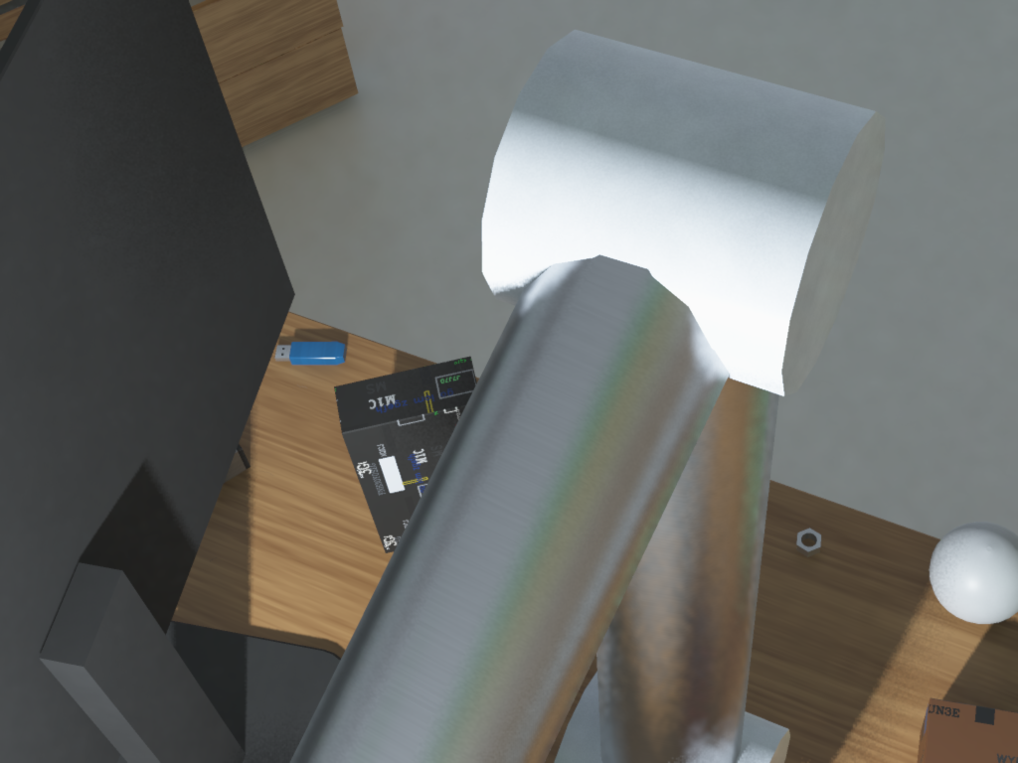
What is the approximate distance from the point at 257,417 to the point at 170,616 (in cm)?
27.1

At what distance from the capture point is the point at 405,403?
3.389ft

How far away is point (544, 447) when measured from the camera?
51.7 cm

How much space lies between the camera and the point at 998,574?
1038 millimetres

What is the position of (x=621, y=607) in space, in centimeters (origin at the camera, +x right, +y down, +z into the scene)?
(5.0, 10.0, 72.1)

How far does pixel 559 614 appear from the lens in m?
0.516

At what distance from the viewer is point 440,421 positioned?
1.037 m

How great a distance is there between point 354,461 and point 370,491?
41 mm

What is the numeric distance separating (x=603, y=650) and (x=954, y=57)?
73.84 inches

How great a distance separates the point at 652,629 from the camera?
720 millimetres

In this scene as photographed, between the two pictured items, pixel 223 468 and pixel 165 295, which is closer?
pixel 165 295

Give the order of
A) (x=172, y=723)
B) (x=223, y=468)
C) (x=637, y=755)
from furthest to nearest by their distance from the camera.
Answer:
(x=223, y=468) → (x=172, y=723) → (x=637, y=755)

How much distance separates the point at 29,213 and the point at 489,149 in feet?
5.586

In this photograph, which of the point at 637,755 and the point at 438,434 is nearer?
the point at 637,755

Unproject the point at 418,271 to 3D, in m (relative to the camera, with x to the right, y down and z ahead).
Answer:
(-0.129, -0.156, 2.323)

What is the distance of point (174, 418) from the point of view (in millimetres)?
957

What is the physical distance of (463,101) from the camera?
249.2cm
